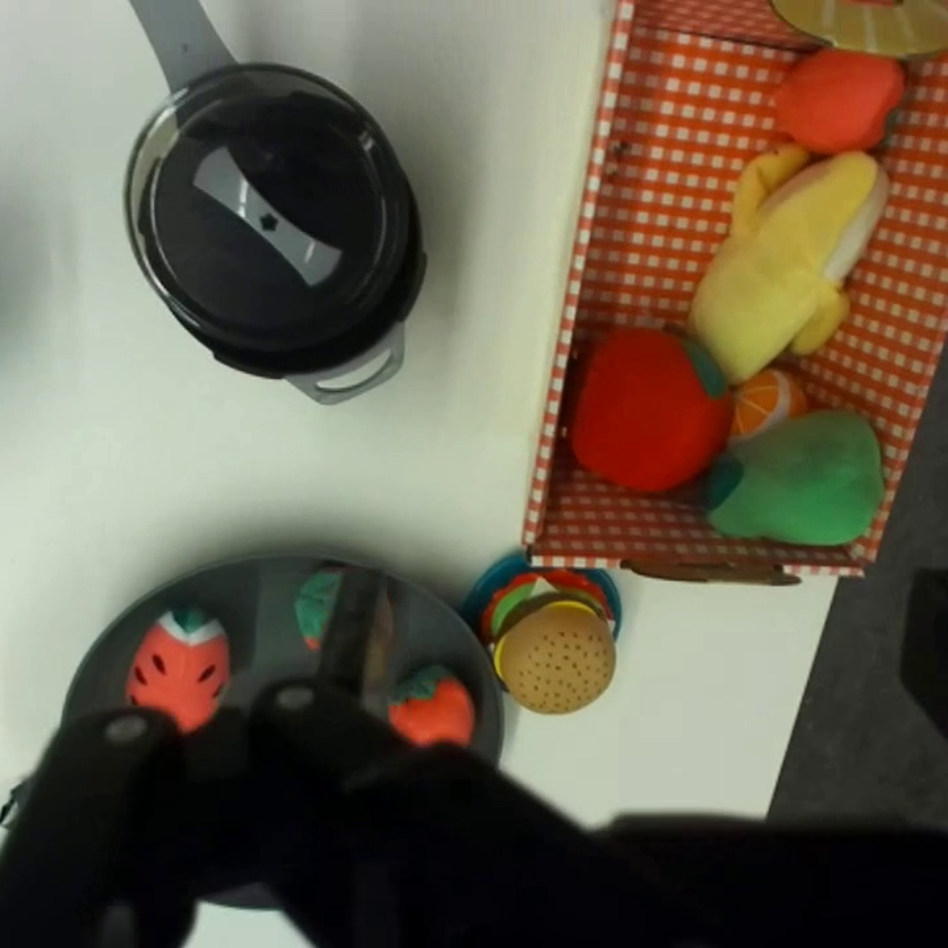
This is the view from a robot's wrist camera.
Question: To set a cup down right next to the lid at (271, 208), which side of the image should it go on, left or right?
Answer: left

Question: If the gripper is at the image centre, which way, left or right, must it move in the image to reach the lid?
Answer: left

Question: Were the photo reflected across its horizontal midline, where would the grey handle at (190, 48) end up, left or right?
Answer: left

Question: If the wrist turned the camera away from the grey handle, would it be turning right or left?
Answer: right

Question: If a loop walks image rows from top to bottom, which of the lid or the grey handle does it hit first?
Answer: the grey handle

